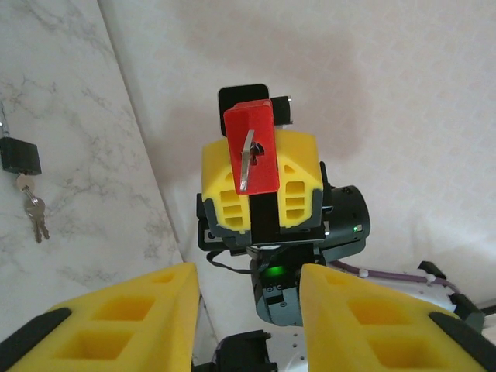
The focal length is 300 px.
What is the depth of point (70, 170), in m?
0.345
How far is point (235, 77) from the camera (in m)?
0.680
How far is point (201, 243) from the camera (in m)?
0.224
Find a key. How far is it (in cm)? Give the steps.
Position in the image: (35, 209)
Edges: (33, 200), (46, 239)
Apparent size = sqrt((46 - 33)^2 + (239 - 200)^2) = 41 px
Actual size: about 3.8 cm
Distance from the camera = focal length * actual size / apparent size = 300 * 3.8 / 41 = 27.8 cm
